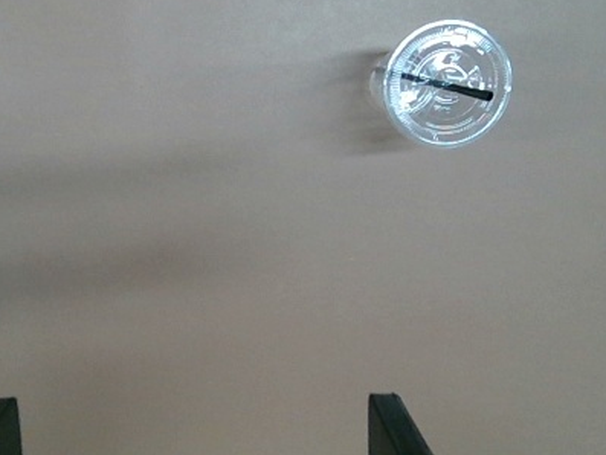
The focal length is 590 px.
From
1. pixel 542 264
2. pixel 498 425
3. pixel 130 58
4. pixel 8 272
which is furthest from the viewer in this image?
pixel 498 425

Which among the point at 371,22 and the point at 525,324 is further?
the point at 525,324

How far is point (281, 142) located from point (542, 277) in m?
0.312

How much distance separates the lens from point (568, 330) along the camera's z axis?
0.678 metres

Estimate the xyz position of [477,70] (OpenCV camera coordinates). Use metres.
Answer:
(0.131, -0.119, 0.459)

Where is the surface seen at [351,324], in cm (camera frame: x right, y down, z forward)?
(5.0, 10.3, 65.4)

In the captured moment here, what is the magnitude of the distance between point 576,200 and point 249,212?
337mm

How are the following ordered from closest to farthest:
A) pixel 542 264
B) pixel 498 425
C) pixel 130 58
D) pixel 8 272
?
1. pixel 130 58
2. pixel 8 272
3. pixel 542 264
4. pixel 498 425

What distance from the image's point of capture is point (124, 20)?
1.812 feet

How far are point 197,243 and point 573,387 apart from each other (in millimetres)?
442

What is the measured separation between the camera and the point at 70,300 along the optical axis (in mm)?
619

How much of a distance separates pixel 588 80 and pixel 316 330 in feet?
1.227

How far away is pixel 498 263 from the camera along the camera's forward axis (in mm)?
651

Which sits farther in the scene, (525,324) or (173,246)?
(525,324)

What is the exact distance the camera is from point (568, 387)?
69.6cm

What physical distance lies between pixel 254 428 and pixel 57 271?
28.0 centimetres

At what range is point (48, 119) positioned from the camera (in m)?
0.569

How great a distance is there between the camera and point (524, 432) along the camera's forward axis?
2.316 feet

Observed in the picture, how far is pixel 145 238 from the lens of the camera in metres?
0.610

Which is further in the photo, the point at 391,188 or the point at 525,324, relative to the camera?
the point at 525,324

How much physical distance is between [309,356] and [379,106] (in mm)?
278

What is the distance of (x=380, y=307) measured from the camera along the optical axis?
2.140 ft

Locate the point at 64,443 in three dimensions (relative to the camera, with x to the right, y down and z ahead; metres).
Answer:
(-0.272, 0.247, 0.661)
